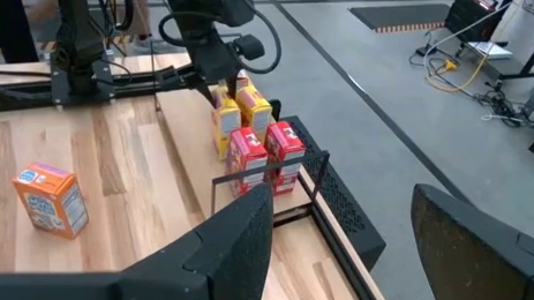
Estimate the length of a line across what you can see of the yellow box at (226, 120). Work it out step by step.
Physical size ≈ 13.2 cm
Edges: (226, 90), (226, 156)
Size in pixels = 156 - 90 = 66 px
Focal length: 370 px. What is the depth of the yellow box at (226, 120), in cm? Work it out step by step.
Depth = focal length × physical size / size in pixels = 370 × 13.2 / 66 = 74.0 cm
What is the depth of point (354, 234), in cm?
106.6
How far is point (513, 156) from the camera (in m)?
2.488
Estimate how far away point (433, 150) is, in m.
2.369
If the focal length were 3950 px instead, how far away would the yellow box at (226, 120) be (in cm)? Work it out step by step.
Depth = focal length × physical size / size in pixels = 3950 × 13.2 / 66 = 790.0 cm
